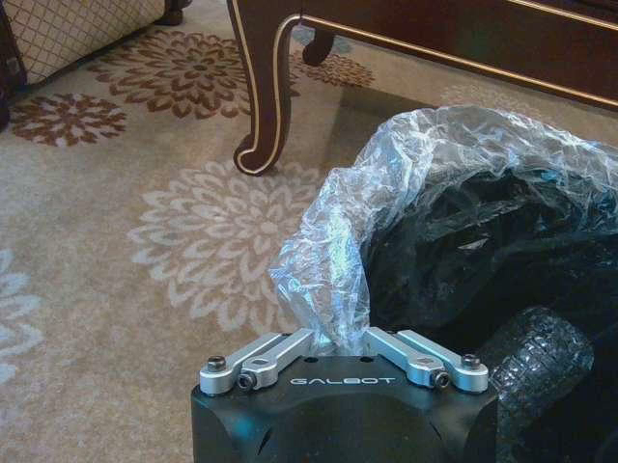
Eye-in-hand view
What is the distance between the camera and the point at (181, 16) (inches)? 51.7 inches.
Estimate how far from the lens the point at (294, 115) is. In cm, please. About 102.7 centimetres from the camera.
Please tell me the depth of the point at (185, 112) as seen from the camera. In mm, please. Roughly 922 millimetres from the viewpoint.
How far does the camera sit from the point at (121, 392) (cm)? 44.7 centimetres, roughly.
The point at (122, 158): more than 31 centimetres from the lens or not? Yes.
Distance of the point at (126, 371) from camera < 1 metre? Yes.
